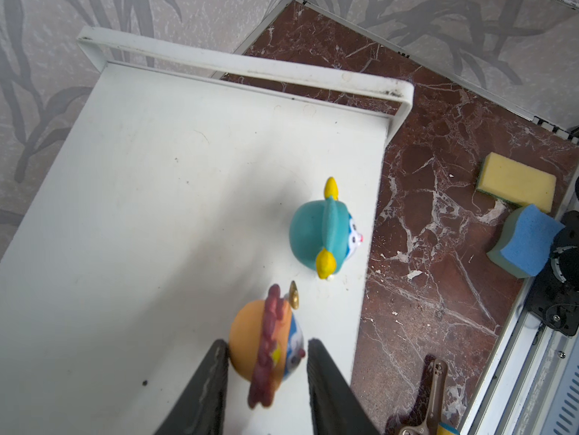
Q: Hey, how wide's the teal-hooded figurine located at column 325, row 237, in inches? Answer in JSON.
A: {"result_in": 1}
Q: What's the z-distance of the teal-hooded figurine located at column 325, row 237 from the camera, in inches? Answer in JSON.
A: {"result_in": 3}
